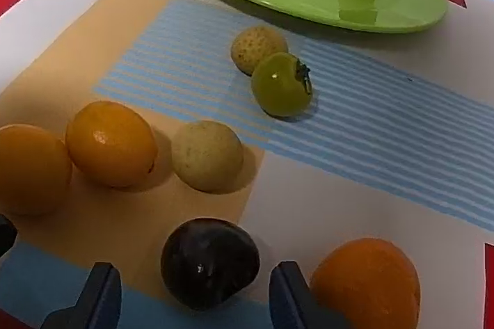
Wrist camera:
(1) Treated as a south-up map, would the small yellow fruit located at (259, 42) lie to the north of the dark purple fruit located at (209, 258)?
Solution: no
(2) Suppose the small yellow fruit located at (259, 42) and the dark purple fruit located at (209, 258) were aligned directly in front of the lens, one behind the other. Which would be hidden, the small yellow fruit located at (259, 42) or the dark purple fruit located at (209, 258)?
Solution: the small yellow fruit
